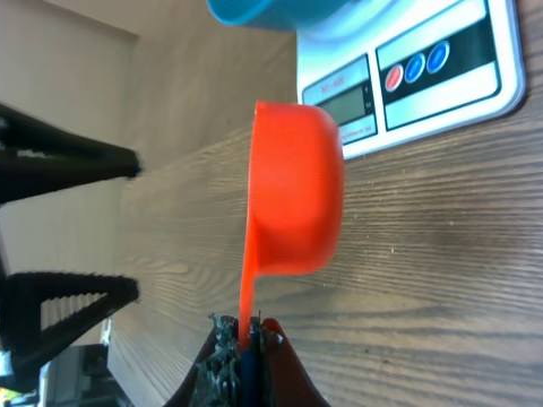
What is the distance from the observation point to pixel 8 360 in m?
0.192

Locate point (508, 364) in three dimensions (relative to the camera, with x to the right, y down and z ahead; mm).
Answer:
(115, 78, 181)

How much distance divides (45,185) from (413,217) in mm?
200

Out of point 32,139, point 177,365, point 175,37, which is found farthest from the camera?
point 175,37

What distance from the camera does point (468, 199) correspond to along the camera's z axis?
204 mm

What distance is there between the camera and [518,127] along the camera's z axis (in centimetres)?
18.7

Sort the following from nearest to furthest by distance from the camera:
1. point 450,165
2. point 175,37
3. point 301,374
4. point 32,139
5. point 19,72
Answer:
point 301,374 → point 32,139 → point 450,165 → point 175,37 → point 19,72

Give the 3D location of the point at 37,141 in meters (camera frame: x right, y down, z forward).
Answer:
(-0.112, -0.030, 0.170)

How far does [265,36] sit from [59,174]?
0.309 meters

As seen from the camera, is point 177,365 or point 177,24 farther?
point 177,24

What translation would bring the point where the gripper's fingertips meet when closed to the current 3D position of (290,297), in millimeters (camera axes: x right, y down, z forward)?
(20, 47, 225)

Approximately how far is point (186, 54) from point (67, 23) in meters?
0.416

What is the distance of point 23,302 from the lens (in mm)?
206

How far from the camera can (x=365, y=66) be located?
245 mm

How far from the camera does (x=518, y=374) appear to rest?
177 mm

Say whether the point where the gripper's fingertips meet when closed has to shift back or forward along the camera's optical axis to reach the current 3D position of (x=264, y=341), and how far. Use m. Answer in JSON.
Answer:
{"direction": "back", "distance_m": 0.018}

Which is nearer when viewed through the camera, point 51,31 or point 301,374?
point 301,374

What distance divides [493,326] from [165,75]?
0.654 meters

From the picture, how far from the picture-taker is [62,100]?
0.808 metres

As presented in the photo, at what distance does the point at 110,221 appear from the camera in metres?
0.878

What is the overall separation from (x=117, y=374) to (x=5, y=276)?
2.106 feet

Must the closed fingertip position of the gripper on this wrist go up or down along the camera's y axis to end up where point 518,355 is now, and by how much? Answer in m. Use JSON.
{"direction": "down", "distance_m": 0.038}

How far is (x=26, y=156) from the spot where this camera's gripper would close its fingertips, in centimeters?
11.7

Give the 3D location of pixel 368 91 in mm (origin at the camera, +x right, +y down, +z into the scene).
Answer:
(64, -74, 244)

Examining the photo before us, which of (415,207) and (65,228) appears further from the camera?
(65,228)

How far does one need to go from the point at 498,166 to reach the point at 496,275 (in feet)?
0.183

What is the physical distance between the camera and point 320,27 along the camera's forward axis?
0.251 meters
